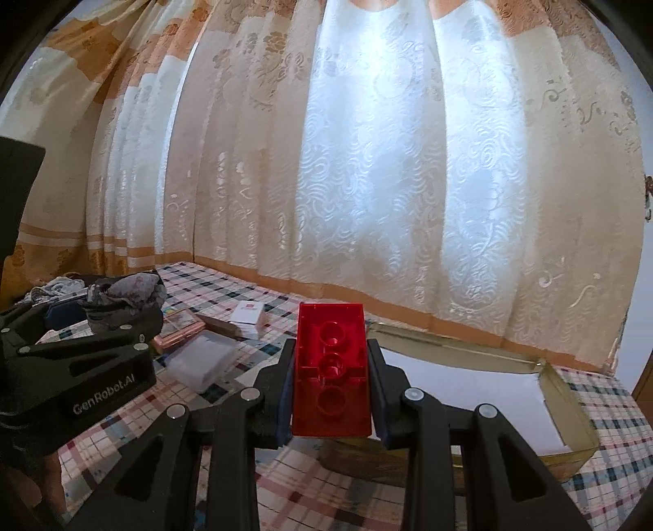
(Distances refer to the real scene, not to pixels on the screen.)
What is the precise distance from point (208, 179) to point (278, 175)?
0.219 meters

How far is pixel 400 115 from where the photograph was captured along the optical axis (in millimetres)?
353

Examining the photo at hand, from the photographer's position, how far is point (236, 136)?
0.466 m

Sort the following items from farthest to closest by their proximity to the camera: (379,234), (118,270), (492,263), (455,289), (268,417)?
(118,270), (379,234), (455,289), (492,263), (268,417)

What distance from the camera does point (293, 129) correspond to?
0.409 metres

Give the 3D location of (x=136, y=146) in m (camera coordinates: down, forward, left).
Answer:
(-0.432, 0.537, 0.619)

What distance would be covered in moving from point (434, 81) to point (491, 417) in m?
0.472

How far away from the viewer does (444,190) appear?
1.154 feet

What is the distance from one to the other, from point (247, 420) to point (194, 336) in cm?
24.4

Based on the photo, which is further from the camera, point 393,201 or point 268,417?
point 393,201

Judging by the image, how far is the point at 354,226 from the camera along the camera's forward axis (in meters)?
0.471

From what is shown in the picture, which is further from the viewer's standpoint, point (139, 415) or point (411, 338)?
point (411, 338)

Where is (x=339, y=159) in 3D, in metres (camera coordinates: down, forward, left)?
(-0.223, 0.423, -0.019)

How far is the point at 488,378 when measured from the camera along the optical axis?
282 mm

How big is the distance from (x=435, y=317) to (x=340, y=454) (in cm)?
33.5

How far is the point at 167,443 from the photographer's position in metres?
0.048

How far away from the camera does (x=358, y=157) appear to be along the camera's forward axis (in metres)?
0.433

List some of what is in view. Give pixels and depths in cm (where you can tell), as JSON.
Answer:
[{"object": "brick", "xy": [330, 367], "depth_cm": 10.4}, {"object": "tray", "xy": [567, 412]}]
